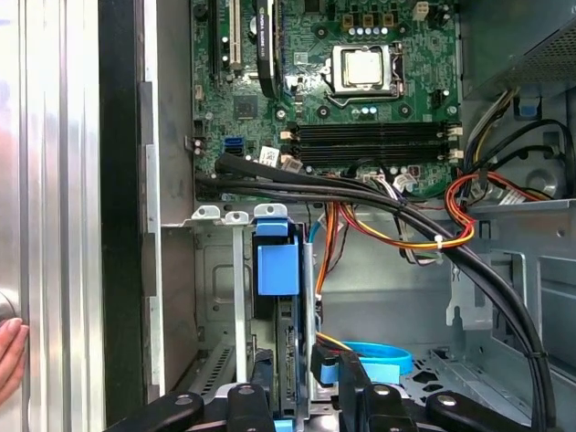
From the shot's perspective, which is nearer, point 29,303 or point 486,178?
point 486,178

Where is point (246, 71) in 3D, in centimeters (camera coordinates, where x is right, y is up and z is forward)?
(-3.8, 13.4, 33.5)

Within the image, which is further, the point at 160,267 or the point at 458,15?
the point at 458,15

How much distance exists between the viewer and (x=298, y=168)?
273mm

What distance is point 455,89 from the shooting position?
33.5cm

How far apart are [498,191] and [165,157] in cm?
28.8

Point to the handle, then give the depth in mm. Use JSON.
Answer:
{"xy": [276, 263], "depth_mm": 190}

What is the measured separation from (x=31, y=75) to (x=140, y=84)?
25.7 cm

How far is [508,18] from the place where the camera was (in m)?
0.270

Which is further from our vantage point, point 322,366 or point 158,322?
point 158,322

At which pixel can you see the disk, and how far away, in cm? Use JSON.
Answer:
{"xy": [289, 330], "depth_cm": 19.5}

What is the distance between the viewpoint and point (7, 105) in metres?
0.351

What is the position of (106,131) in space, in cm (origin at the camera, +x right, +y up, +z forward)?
(-8.8, 4.1, 17.5)

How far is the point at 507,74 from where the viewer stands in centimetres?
28.6

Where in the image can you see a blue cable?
(380, 358)

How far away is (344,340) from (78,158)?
31.3cm

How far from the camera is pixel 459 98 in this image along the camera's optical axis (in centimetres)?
34.4

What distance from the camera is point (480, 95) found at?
33.2 centimetres

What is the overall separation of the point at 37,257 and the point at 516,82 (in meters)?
0.465

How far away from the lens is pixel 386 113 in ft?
1.094
